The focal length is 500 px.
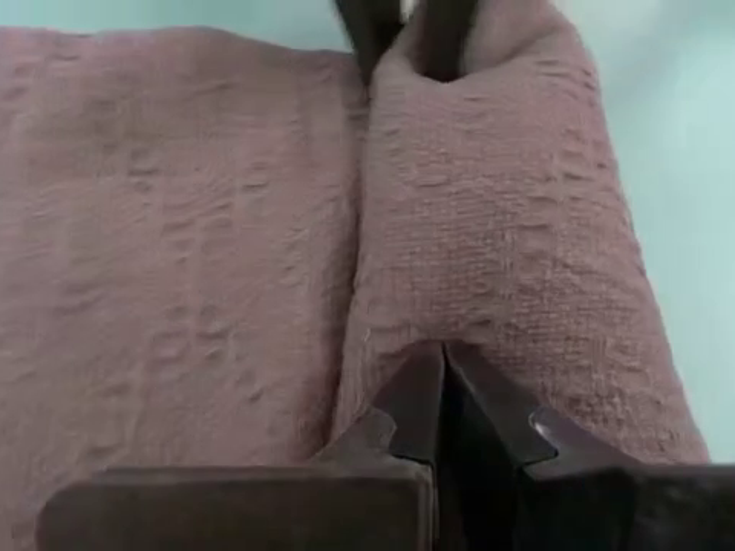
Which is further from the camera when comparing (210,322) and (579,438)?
(210,322)

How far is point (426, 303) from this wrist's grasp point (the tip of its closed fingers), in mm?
14

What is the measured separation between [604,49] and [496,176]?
89 mm

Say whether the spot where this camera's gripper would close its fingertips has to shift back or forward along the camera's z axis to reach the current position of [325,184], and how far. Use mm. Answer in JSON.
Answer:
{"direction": "forward", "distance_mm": 33}

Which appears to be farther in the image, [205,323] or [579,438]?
[205,323]

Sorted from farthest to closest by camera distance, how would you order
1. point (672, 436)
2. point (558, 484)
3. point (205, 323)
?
1. point (205, 323)
2. point (672, 436)
3. point (558, 484)

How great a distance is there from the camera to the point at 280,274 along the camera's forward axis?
13.0cm

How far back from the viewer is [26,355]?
0.391 ft

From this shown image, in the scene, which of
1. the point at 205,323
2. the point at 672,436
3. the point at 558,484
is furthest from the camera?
the point at 205,323

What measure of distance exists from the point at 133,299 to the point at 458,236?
0.267ft

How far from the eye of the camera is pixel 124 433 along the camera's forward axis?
4.51 inches

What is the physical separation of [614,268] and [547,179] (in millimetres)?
26

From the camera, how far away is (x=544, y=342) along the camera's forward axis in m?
0.100

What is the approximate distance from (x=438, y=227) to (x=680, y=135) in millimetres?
95

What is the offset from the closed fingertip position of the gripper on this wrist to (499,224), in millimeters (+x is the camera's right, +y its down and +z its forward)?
(14, -32, 3)

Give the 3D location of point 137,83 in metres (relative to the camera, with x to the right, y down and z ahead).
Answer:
(-0.069, -0.057, 0.151)

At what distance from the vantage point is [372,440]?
64 millimetres

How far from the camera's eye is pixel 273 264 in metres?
0.131

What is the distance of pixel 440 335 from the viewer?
0.109 meters

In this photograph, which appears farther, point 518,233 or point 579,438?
point 518,233

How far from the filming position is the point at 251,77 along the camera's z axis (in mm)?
156

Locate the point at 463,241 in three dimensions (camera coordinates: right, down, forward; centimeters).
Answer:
(2.2, -0.8, 11.3)

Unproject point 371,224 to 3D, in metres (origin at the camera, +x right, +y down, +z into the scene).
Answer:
(0.001, -0.013, 0.124)

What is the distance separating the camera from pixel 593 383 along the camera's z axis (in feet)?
0.310

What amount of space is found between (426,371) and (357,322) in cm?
3.2

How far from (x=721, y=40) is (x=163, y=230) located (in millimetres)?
201

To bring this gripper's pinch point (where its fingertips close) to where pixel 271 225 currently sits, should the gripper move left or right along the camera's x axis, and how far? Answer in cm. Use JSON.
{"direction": "left", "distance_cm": 4.2}
